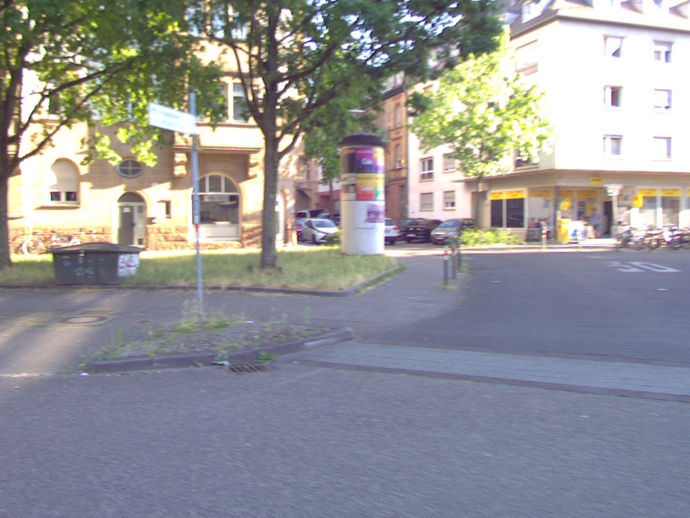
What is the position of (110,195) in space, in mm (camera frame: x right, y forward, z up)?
(-10297, 24882, 2707)

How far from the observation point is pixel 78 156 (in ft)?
79.7

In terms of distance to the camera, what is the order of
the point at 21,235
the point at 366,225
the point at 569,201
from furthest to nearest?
the point at 569,201, the point at 21,235, the point at 366,225

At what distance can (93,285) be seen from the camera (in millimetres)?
11694

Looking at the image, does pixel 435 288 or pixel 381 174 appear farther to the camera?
pixel 381 174

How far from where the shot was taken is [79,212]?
24.5 m

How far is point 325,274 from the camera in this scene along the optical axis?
13.4 meters

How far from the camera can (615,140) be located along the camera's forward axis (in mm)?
35596

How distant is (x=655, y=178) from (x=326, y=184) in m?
29.0

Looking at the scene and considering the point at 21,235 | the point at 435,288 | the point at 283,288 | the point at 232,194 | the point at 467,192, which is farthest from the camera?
the point at 467,192

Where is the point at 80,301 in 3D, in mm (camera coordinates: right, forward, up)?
(-4687, 10126, -740)

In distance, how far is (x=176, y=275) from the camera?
12.4 meters

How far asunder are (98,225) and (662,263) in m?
21.4

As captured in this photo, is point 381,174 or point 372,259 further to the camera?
point 381,174

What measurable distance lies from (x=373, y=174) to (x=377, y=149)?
83 centimetres

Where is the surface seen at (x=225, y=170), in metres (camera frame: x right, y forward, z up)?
(-5.57, 26.69, 3.97)

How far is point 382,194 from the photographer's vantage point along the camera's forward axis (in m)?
19.4

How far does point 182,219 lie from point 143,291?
15346 millimetres

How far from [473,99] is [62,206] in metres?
21.1

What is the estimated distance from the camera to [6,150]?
14132 millimetres

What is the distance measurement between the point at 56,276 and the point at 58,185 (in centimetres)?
1287

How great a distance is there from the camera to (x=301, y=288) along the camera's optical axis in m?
10.9

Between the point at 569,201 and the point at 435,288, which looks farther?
the point at 569,201
